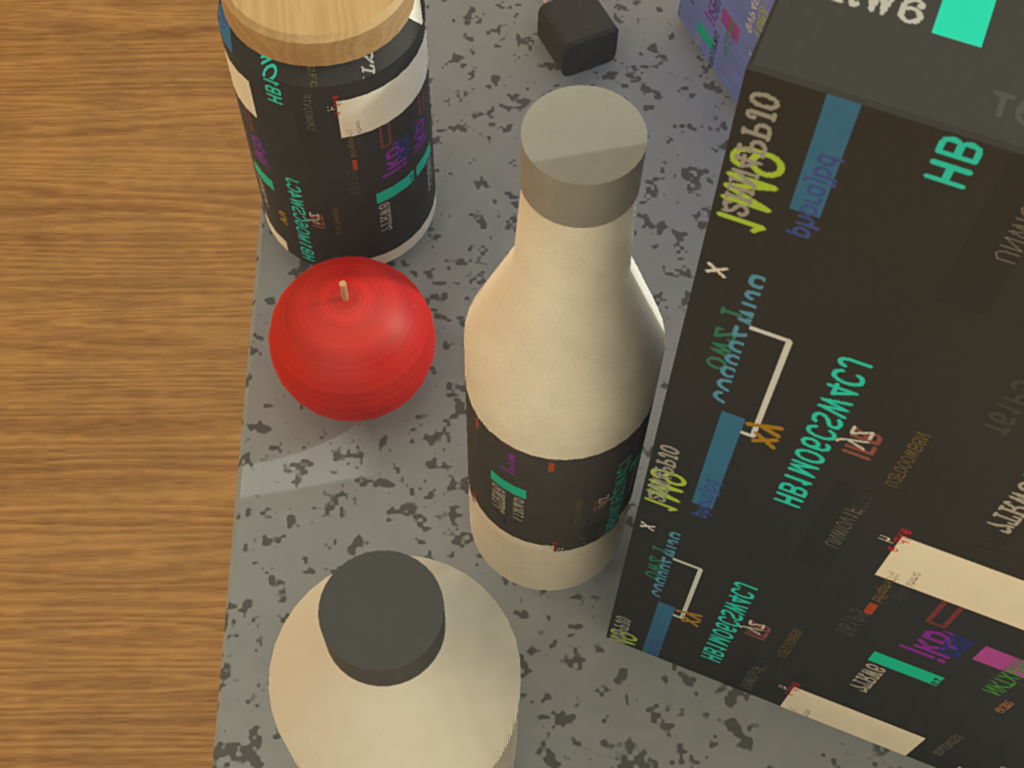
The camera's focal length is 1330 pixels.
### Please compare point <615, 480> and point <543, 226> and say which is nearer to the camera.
point <543, 226>

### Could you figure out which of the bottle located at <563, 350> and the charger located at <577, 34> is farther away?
charger

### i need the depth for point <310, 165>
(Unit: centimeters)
50.1

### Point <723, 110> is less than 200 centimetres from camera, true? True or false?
True

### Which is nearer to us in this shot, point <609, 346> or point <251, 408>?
point <609, 346>

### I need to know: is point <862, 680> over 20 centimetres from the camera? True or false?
True

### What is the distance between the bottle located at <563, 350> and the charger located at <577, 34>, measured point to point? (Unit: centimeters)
28.7

